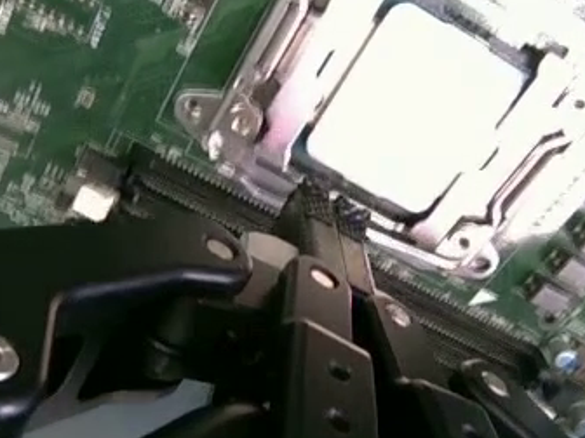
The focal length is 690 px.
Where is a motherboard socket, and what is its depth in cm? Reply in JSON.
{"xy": [234, 126], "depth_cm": 17.6}
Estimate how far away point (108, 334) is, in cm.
9.8
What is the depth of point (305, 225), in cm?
14.3
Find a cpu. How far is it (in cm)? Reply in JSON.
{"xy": [415, 108], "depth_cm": 16.8}
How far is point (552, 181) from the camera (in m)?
0.184
